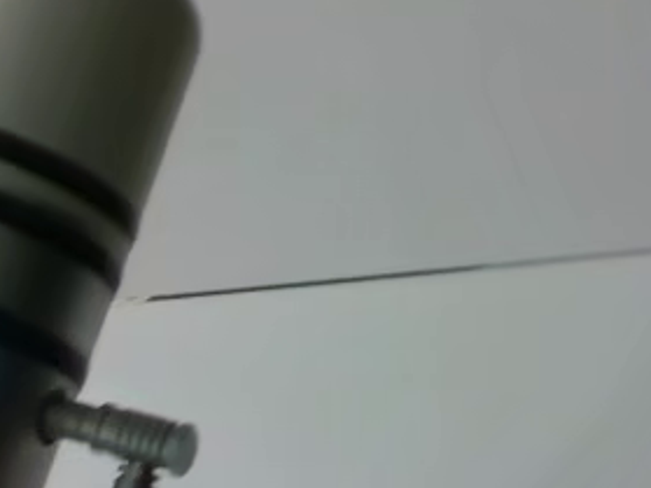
> The spot at pixel 498,66: less than 2 metres from camera?
yes
> The spot at pixel 507,155: less than 1.1 metres from camera?
yes
> The spot at pixel 537,265: less than 0.38 metres from camera?
no
> The spot at pixel 283,50: less than 1 metre from camera?
yes
